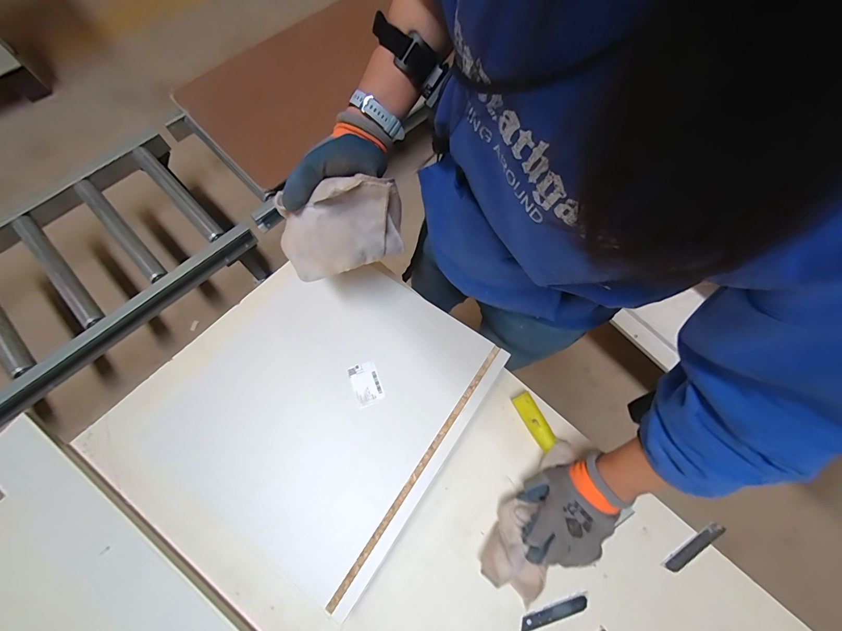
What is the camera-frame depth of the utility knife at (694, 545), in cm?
48.7
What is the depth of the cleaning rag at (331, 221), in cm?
44.5
